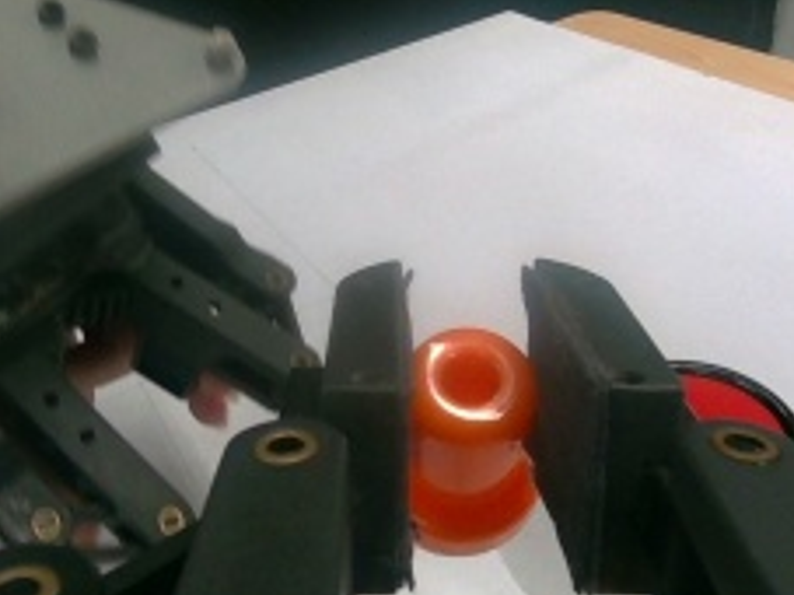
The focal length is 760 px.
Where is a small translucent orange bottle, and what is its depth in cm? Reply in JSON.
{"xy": [470, 369], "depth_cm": 9.6}
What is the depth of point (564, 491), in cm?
8.4
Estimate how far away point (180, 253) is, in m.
0.182
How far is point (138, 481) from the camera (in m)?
0.147
